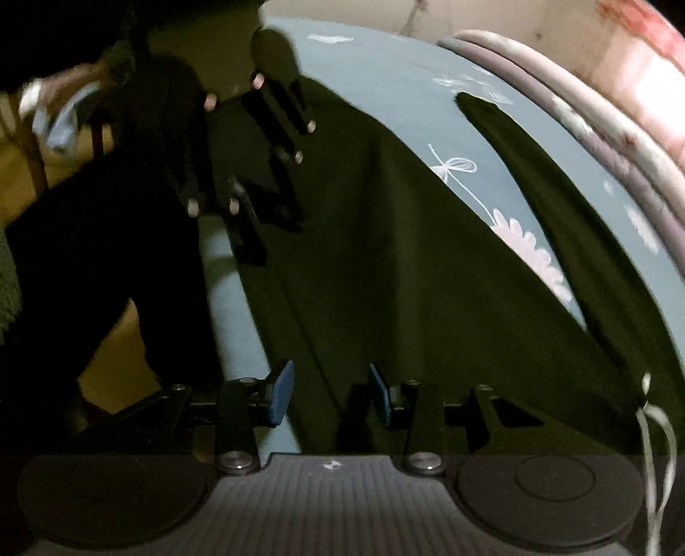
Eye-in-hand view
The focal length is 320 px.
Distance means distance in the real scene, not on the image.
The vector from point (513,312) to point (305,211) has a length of 186 mm.
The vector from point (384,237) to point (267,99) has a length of 132 mm.
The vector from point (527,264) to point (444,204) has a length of 99 mm.
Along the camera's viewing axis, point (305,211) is 244 mm out.
